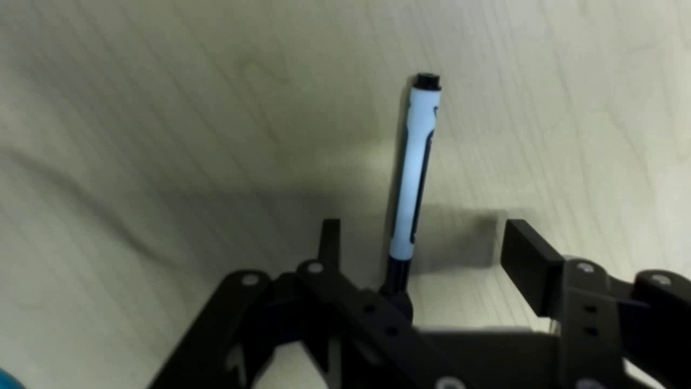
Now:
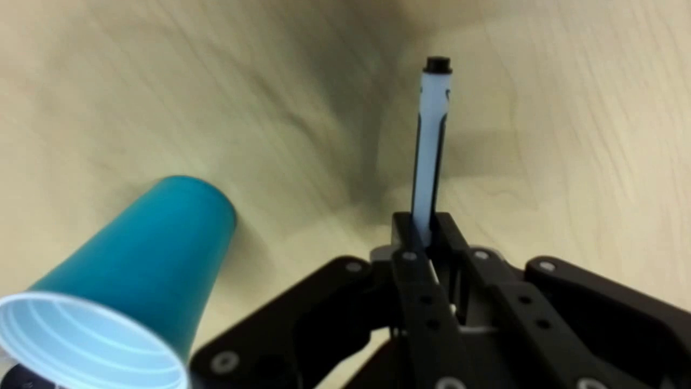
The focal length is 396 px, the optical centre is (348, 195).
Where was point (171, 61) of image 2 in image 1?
out of view
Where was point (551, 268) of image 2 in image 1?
on the gripper
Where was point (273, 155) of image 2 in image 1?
[111, 326]
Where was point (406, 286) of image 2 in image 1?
on the gripper
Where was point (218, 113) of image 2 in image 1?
[26, 270]
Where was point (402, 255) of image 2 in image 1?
on the gripper
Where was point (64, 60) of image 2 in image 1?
out of view
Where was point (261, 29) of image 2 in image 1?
[103, 169]
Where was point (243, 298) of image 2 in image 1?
out of view
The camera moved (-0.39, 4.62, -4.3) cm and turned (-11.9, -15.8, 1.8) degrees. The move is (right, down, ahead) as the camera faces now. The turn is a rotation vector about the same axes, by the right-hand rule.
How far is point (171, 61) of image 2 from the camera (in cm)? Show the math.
In image 1: out of view, so can't triangulate
Depth ≈ 22.1 cm
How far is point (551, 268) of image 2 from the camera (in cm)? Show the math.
In image 1: it moves with the camera, so can't triangulate
Depth ≈ 11.8 cm
